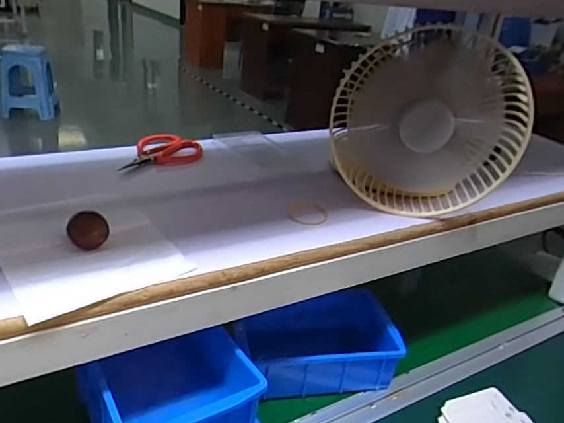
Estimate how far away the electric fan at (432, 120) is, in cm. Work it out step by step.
Edge pixels: (329, 120), (534, 120)
True size: about 22.0 cm
Apparent size = 534 - 329 = 205 px
Focal length: about 510 px
Depth = focal length * true size / apparent size = 510 * 22.0 / 205 = 54.7 cm
